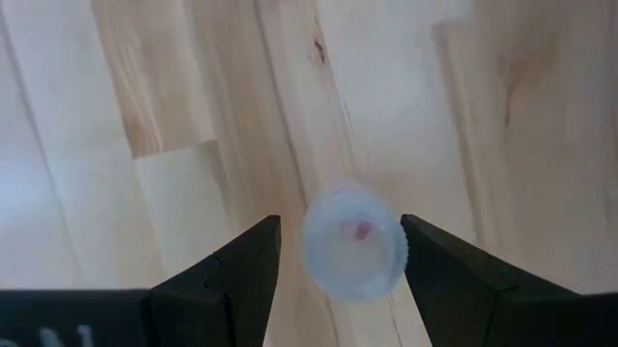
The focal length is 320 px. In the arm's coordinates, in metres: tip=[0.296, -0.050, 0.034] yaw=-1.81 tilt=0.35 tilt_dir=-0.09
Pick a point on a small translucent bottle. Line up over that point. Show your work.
Small translucent bottle: at (354, 253)
Spot straight below the gripper: (342, 228)
Gap right in the image ≈ 0.003 m
Gap up in the image ≈ -0.003 m
Image right, in the arm's axes = (cos(yaw), sin(yaw)) = (cos(-1.81), sin(-1.81)) = (-0.237, -0.972)
Image up, in the arm's axes = (-sin(yaw), cos(yaw)) = (0.972, -0.237)
Move = gap right × image right + gap up × image up = 0.003 × (-0.237, -0.972) + (-0.003) × (0.972, -0.237) = (-0.004, -0.002) m
Goal = tip + move = (0.296, -0.050) + (-0.004, -0.002) = (0.292, -0.052) m
Length of the move = √((-0.004)² + (-0.002)²) = 0.004 m
Already lined up (within 0.02 m)? 0.004 < 0.02, so yes
